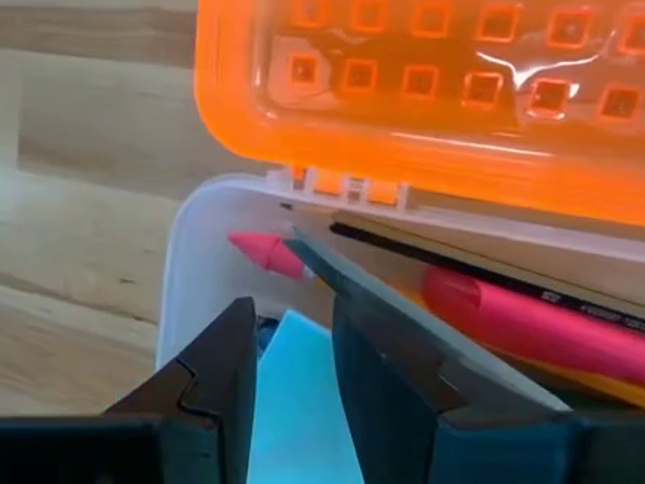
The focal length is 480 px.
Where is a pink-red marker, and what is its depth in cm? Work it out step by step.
Position in the image: (512, 329)
Endpoints: (562, 367), (579, 315)
Size in pixels = sqrt((579 - 562)^2 + (367 - 315)^2) = 55 px
True size: about 1.6 cm
Distance = focal length * true size / size in pixels = 480 * 1.6 / 55 = 14.0 cm
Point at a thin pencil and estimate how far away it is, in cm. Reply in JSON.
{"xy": [439, 256], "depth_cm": 14.4}
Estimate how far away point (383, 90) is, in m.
0.141
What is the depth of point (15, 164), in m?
0.180
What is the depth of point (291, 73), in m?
0.147
